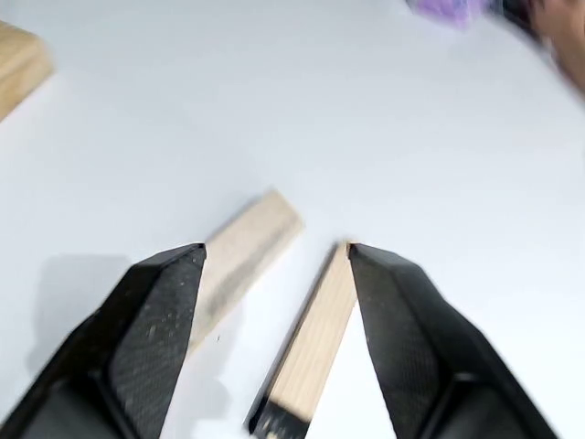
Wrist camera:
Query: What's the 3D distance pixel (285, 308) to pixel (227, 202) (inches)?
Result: About 3.1 inches apart.
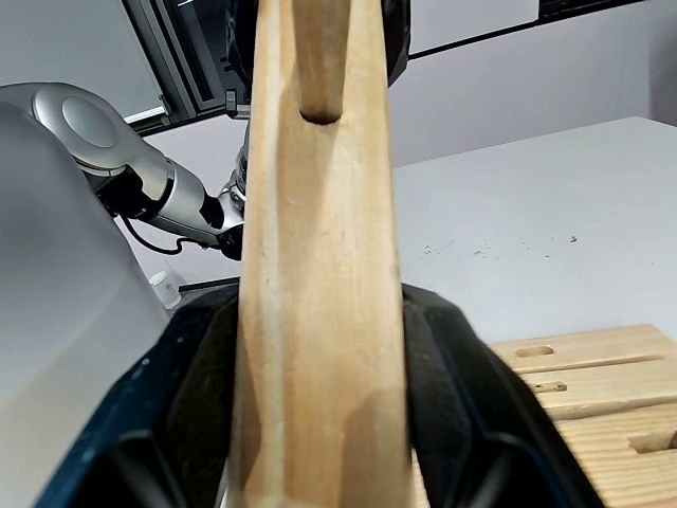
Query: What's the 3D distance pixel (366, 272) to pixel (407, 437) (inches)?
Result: About 1.5 inches apart.
